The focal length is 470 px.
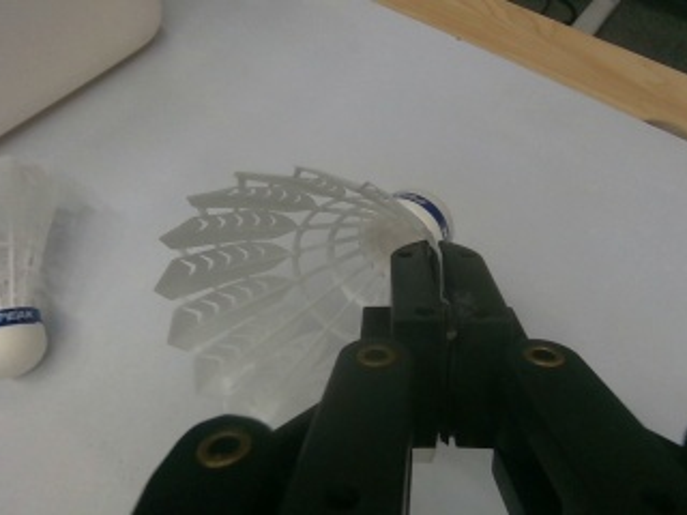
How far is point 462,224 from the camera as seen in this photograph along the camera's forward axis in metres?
0.238

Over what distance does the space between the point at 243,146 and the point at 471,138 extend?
0.423ft

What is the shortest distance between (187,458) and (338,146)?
222 millimetres

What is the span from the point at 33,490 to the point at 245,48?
255 mm

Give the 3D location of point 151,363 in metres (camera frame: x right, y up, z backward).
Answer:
(-0.080, -0.044, -0.202)

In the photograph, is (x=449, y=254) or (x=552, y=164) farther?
(x=552, y=164)

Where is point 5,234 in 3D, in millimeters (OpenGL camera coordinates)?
(-128, 9, -189)

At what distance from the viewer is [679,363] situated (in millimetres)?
200

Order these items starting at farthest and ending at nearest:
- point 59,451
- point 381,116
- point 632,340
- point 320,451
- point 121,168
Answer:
point 381,116 → point 121,168 → point 632,340 → point 59,451 → point 320,451

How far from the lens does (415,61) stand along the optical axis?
298 mm

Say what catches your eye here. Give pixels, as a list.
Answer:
- shuttlecock (286, 267)

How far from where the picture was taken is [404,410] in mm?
61

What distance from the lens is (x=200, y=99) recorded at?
10.98 inches

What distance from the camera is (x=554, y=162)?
257mm

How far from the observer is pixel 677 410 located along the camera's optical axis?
7.50 inches

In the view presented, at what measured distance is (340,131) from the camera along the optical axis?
0.267 meters

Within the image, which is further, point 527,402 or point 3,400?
point 3,400

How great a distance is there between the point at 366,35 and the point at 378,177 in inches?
4.73
